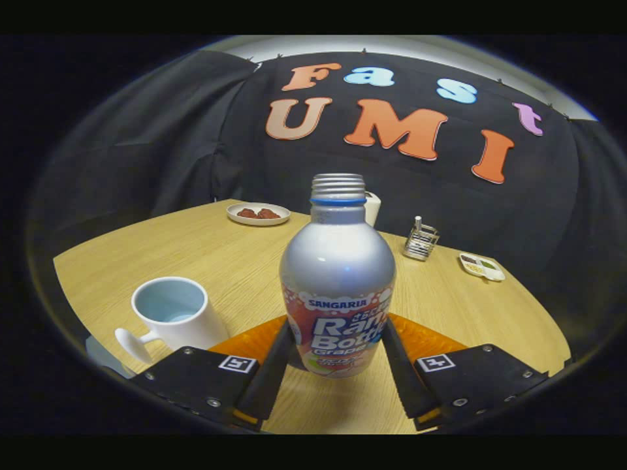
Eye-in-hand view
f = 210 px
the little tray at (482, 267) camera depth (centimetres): 56.8
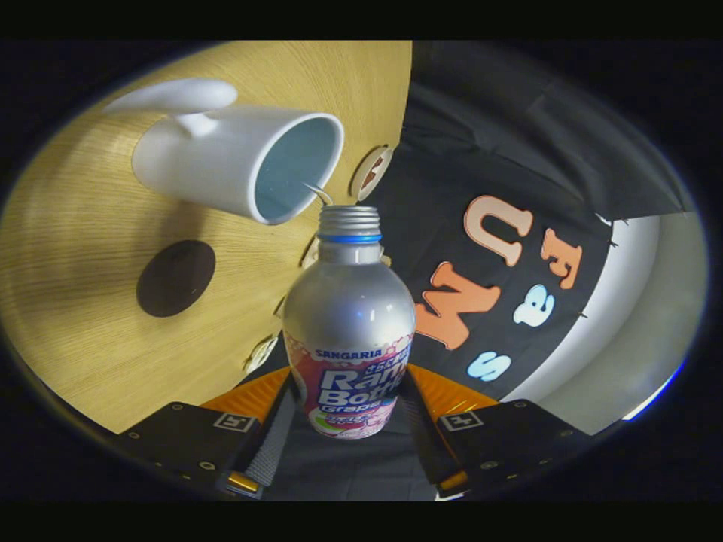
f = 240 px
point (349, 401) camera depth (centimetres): 11.1
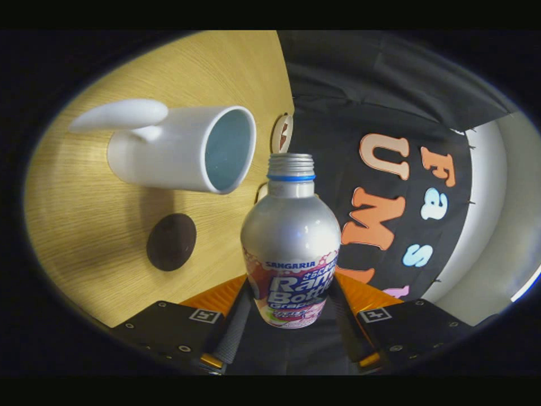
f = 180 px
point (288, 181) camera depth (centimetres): 10.1
